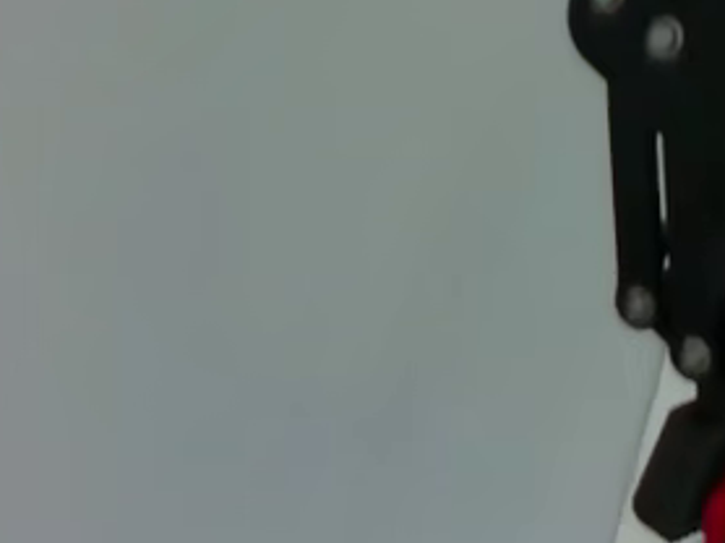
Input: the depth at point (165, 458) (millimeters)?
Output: around 397 mm
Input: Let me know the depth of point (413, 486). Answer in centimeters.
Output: around 45 cm
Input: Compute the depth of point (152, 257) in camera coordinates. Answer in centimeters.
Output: around 40 cm
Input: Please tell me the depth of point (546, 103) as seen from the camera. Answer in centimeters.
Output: around 51 cm
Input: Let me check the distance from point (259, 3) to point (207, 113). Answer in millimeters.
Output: around 39 mm
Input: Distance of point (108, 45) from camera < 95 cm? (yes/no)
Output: yes
